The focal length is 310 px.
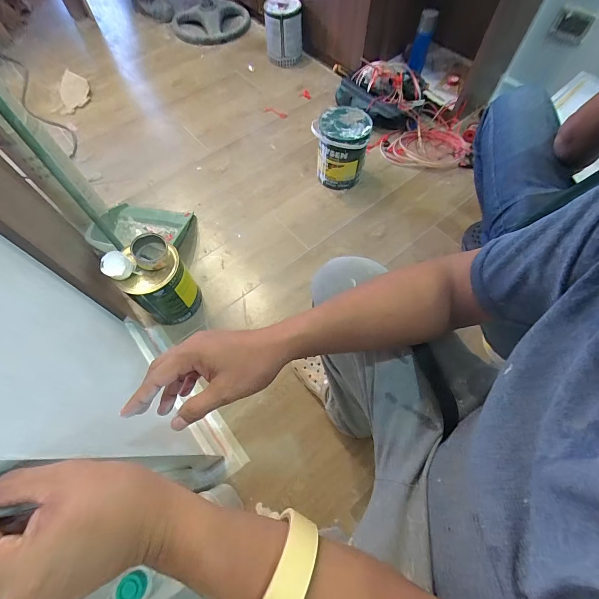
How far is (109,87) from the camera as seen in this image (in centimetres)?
143.1

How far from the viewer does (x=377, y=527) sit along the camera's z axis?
0.369 metres

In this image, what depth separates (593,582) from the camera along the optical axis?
0.587 feet

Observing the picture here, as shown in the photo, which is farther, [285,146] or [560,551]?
[285,146]

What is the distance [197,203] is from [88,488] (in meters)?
1.054

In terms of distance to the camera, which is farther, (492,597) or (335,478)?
(335,478)

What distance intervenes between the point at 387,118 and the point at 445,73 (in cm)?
29.7

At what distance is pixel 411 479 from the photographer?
383mm

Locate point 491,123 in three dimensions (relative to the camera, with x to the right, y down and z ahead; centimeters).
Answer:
(41.7, -38.2, 68.0)

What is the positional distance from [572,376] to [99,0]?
104.70 inches

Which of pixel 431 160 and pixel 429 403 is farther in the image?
pixel 431 160

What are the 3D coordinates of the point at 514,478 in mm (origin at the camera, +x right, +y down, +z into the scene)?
(187, 156, 273)

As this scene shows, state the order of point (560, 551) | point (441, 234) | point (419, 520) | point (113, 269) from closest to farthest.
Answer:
point (560, 551) → point (419, 520) → point (113, 269) → point (441, 234)

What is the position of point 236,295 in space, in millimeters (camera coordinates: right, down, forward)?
(-194, -11, 972)

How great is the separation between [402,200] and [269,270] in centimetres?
55.6

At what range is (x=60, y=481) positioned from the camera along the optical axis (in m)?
0.212

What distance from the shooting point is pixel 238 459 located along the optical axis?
0.766 m

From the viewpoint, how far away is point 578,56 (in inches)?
43.74

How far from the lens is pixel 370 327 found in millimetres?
348

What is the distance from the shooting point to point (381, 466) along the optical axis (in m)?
0.417

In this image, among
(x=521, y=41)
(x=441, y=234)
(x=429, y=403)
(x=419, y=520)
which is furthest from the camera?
(x=521, y=41)

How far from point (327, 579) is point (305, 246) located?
90.6 centimetres

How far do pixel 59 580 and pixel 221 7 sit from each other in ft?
7.088
